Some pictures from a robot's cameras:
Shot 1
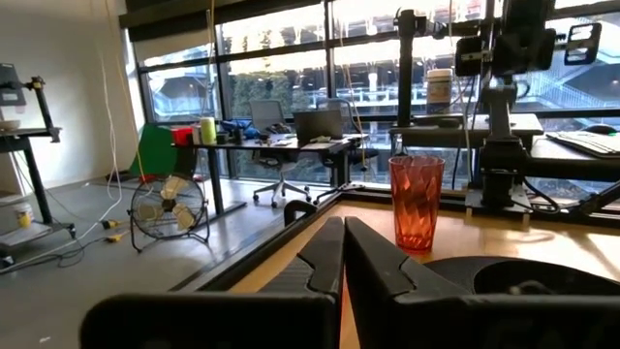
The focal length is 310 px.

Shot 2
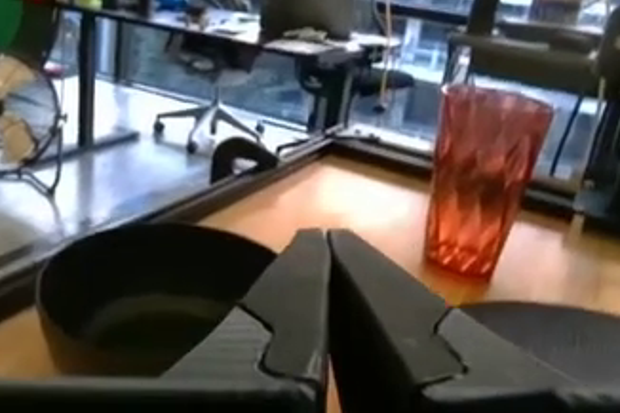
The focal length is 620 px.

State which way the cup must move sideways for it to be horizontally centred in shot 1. left
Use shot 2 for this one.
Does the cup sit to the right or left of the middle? right
